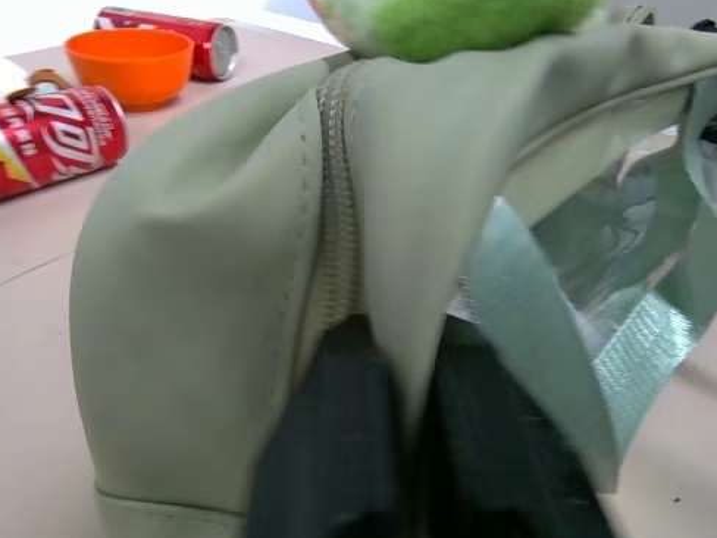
Input: Report the depth value at point (116, 271). [inches] Digits only.
Output: 4.0
Input: What's the difference between how far point (138, 41) is and how far point (619, 65) is from the camera, in inches? Digits only.
Output: 16.4
Input: Need to know the nearer one: point (30, 228) or point (191, 168).
Output: point (191, 168)
Input: What distance separates point (710, 413) from the camera, in inches? Digits only.
Output: 10.3
